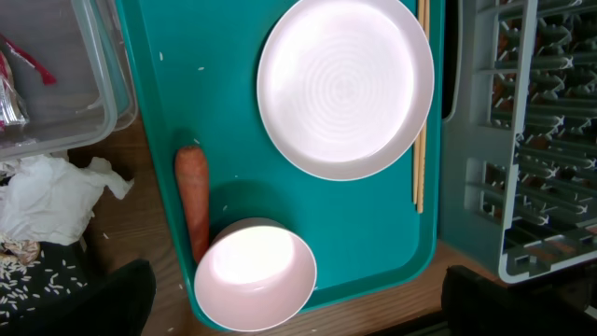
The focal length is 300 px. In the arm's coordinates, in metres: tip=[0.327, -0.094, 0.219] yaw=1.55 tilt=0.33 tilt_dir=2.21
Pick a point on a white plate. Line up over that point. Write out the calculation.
White plate: pixel (345, 76)
Where the gripper would land: (240, 147)
Error right in the image: about 0.107 m
Error up in the image: about 0.069 m
Image right, in the arm's axes = (cos(yaw), sin(yaw)) = (cos(1.55), sin(1.55)) = (0.021, 1.000)
Image up, in the arm's axes = (-sin(yaw), cos(yaw)) = (-1.000, 0.021)
Move = error right * image right + error up * image up = 0.107 * (0.021, 1.000) + 0.069 * (-1.000, 0.021) = (-0.067, 0.108) m
New position = tip + move = (0.327, -0.094) + (-0.067, 0.108) = (0.260, 0.014) m
Distance to move = sqrt((-0.067)^2 + 0.108^2) = 0.127 m
Already lined up (within 0.02 m)? 0.127 >= 0.02, so no
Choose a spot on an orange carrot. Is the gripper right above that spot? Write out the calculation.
Orange carrot: pixel (191, 171)
Where the gripper would land: (240, 147)
Error right in the image: about -0.046 m
Error up in the image: about -0.016 m
Image right, in the arm's axes = (cos(yaw), sin(yaw)) = (cos(1.55), sin(1.55)) = (0.021, 1.000)
Image up, in the arm's axes = (-sin(yaw), cos(yaw)) = (-1.000, 0.021)
Move = error right * image right + error up * image up = -0.046 * (0.021, 1.000) + (-0.016) * (-1.000, 0.021) = (0.015, -0.046) m
New position = tip + move = (0.327, -0.094) + (0.015, -0.046) = (0.342, -0.140) m
Distance to move = sqrt(0.015^2 + (-0.046)^2) = 0.048 m
Lined up (within 0.02 m)? 0.048 >= 0.02, so no
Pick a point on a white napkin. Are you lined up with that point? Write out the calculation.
White napkin: pixel (50, 194)
Where the gripper would land: (240, 147)
Error right in the image: about -0.142 m
Error up in the image: about -0.019 m
Image right, in the arm's axes = (cos(yaw), sin(yaw)) = (cos(1.55), sin(1.55)) = (0.021, 1.000)
Image up, in the arm's axes = (-sin(yaw), cos(yaw)) = (-1.000, 0.021)
Move = error right * image right + error up * image up = -0.142 * (0.021, 1.000) + (-0.019) * (-1.000, 0.021) = (0.016, -0.142) m
New position = tip + move = (0.327, -0.094) + (0.016, -0.142) = (0.343, -0.236) m
Distance to move = sqrt(0.016^2 + (-0.142)^2) = 0.143 m
Lined up (within 0.02 m)? 0.143 >= 0.02, so no
